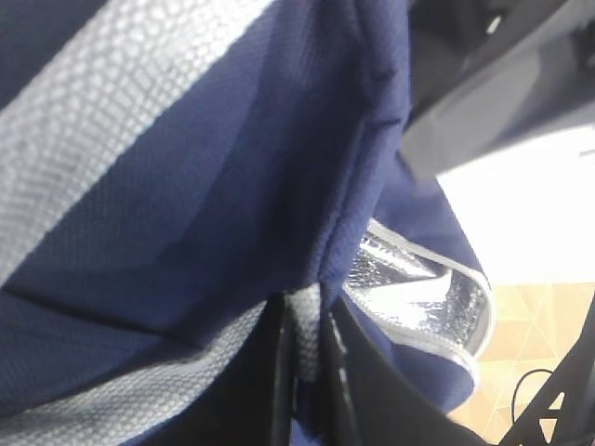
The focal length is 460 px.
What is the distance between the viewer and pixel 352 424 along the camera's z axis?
0.214 ft

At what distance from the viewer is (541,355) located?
1.657 m

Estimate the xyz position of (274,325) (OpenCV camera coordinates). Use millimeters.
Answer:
(-5, 25, 97)

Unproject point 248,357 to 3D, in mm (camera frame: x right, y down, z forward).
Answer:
(-9, 28, 86)

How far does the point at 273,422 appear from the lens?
6.7cm

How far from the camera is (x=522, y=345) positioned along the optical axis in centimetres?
169.4

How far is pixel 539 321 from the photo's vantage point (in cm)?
170.3

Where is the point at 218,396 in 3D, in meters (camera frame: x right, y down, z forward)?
(-0.013, 0.030, 0.073)

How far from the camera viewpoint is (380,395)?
0.241ft

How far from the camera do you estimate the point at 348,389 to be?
7.5 centimetres

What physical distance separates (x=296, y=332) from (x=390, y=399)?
0.033 metres

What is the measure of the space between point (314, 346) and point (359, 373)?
22 mm

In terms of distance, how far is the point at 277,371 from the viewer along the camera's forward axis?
0.267 feet

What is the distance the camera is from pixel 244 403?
0.071 meters
